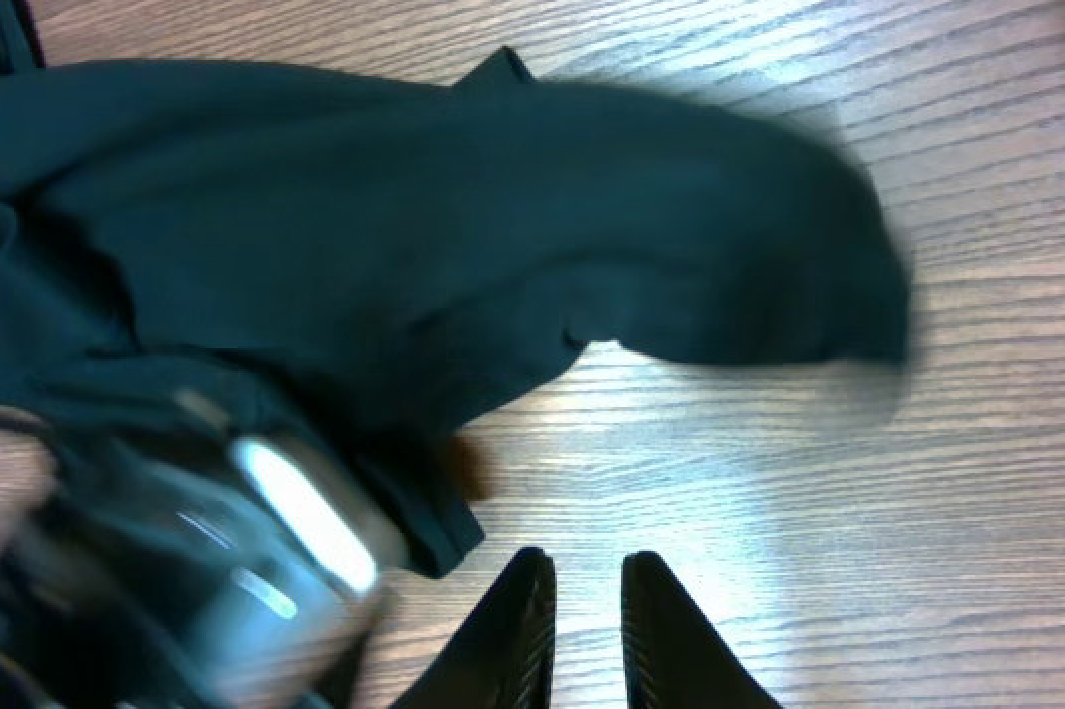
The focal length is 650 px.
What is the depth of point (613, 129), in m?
0.282
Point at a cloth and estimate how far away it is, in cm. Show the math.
Location: (331, 247)
Endpoints: (386, 512), (438, 86)
Span in pixels = sqrt((438 - 386)^2 + (512 - 86)^2) = 429 px
Physical span: about 21.2 cm
Depth = focal length * physical span / span in pixels = 650 * 21.2 / 429 = 32.1 cm
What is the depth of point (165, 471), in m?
0.171
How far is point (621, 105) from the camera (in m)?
0.283
